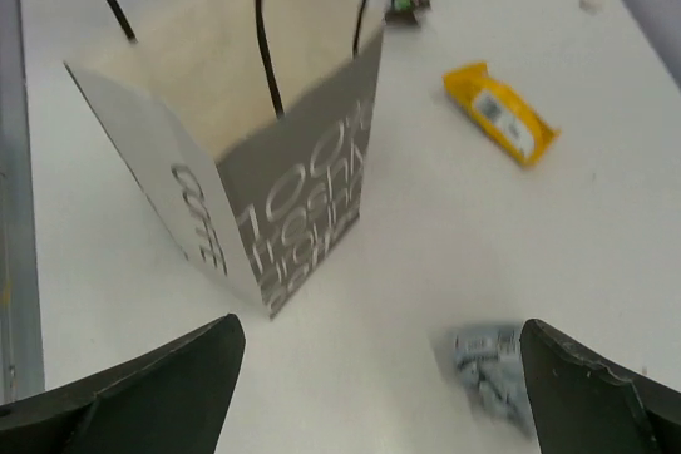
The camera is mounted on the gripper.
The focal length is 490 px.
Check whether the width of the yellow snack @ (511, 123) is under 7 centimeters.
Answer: Yes.
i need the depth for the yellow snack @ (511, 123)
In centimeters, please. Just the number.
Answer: 50.2
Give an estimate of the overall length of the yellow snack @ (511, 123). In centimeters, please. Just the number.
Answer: 12.6
